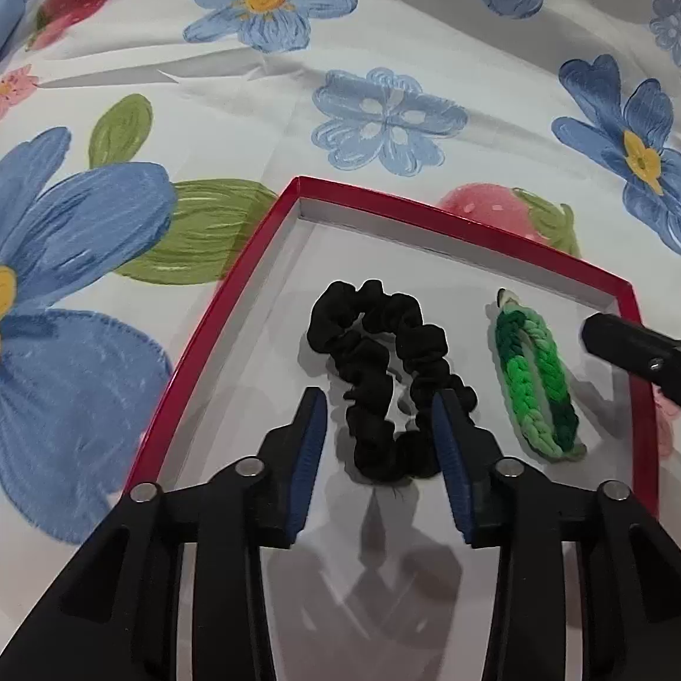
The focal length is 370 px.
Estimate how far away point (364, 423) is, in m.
0.128
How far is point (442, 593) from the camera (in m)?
0.112
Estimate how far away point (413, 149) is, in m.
0.237
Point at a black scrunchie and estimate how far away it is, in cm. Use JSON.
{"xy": [384, 458], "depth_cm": 12.7}
